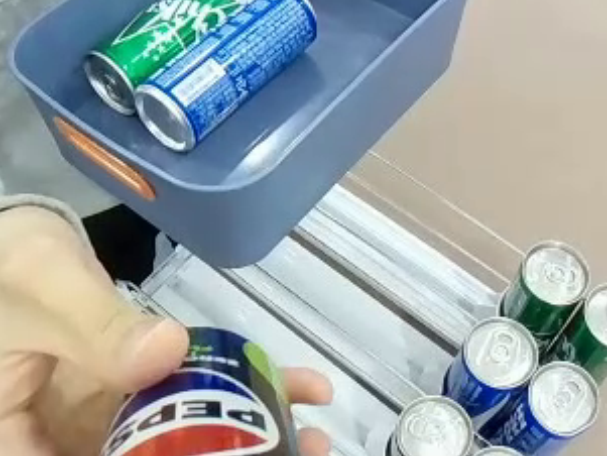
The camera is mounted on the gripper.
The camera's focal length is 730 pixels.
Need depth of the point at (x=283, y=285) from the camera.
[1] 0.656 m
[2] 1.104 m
1

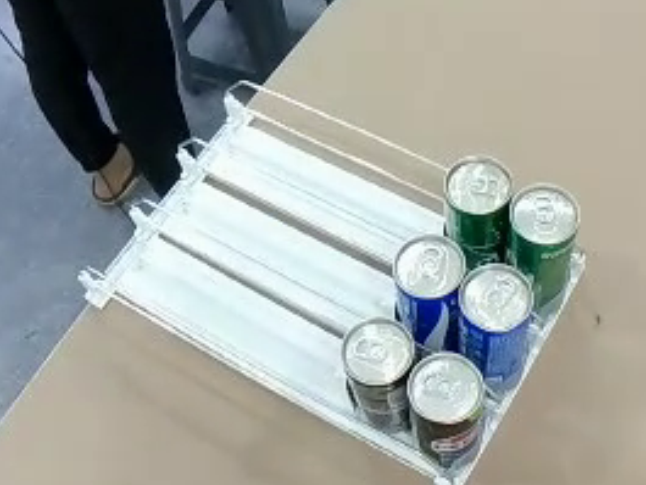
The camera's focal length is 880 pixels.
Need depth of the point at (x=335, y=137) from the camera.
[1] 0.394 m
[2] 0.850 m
2

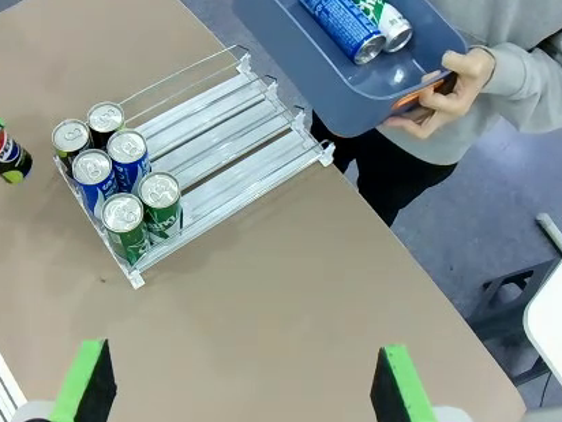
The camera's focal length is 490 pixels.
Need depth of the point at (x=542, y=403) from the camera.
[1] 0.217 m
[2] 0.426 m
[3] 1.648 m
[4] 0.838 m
3

